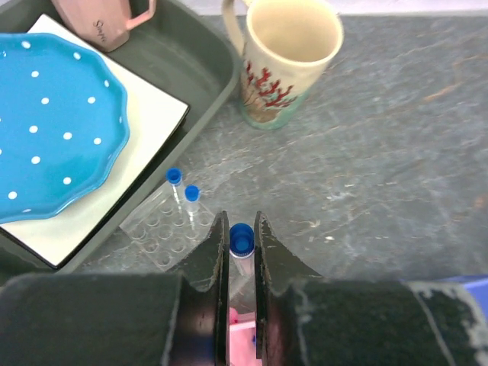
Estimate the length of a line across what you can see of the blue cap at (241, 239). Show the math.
True span ≈ 1.5 cm
Opposite edges: (241, 222), (242, 256)
Apparent span = sqrt((242 - 241)^2 + (256 - 222)^2) = 34 px
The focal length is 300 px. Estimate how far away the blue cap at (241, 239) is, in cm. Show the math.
Depth = focal length * true span / apparent span = 300 * 1.5 / 34 = 13.2 cm
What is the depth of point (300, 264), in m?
0.086
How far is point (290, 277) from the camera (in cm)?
7.6
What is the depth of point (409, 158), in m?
0.415
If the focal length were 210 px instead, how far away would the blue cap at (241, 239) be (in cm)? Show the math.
Depth = focal length * true span / apparent span = 210 * 1.5 / 34 = 9.3 cm
